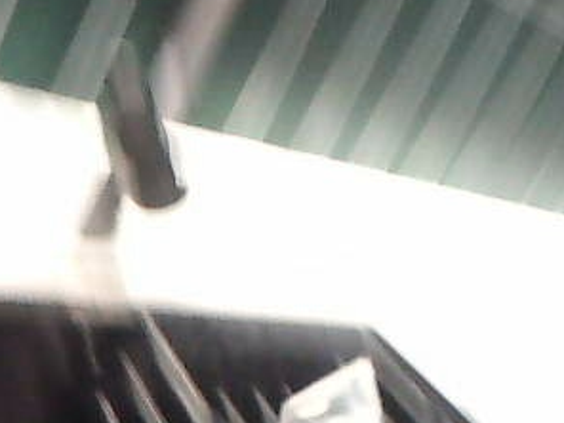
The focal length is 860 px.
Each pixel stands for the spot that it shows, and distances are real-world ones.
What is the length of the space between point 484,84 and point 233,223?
0.295 meters

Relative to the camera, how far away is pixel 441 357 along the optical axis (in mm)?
712

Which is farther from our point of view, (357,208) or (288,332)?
(357,208)

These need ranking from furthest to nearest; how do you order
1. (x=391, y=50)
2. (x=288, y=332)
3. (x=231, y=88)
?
(x=391, y=50) > (x=231, y=88) > (x=288, y=332)

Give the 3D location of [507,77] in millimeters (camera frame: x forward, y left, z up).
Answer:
(852, -226, 134)

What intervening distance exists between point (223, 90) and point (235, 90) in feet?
0.034

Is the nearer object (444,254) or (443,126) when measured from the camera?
(443,126)

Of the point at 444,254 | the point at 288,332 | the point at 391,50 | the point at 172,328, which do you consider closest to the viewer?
the point at 172,328

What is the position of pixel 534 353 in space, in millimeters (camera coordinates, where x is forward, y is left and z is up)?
(826, -240, -135)

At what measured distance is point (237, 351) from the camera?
1.881 feet

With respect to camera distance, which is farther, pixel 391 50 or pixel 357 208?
pixel 357 208

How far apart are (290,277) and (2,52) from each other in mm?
293

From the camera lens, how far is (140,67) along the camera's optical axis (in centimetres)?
62.1

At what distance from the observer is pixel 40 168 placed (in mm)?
617

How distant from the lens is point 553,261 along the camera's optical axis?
1.062 m

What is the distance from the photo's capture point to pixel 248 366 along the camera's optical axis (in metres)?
0.588

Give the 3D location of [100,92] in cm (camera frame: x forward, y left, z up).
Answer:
(61.3, 12.9, 8.5)

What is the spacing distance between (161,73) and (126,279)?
0.141 m

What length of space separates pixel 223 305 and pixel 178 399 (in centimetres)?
10.6

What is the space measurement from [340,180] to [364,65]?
0.115 m

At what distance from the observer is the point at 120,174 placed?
21.01 inches

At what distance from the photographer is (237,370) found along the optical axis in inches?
23.00

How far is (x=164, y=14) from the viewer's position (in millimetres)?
610
